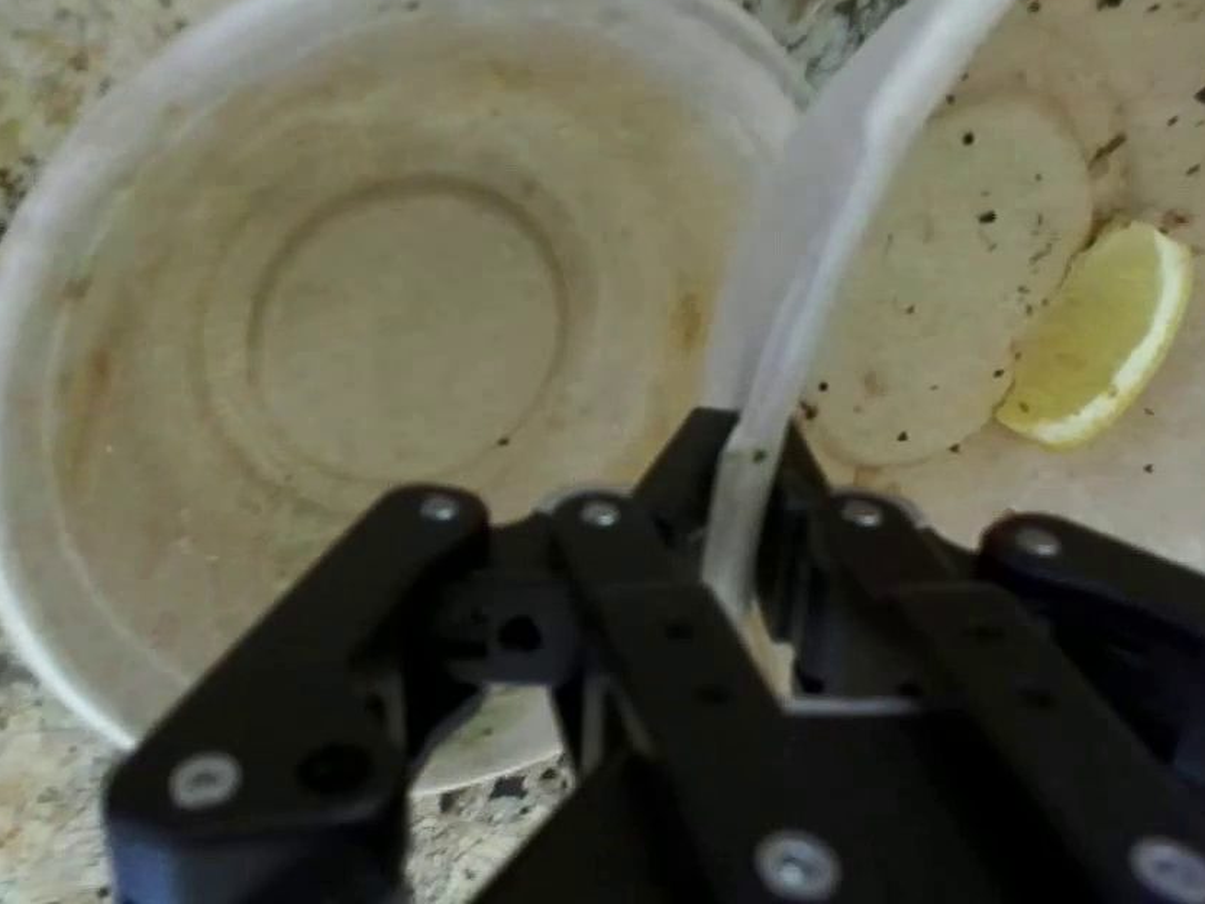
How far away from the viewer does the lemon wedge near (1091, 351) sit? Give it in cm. 24.5 cm.
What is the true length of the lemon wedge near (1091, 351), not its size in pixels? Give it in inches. 2.1 in.
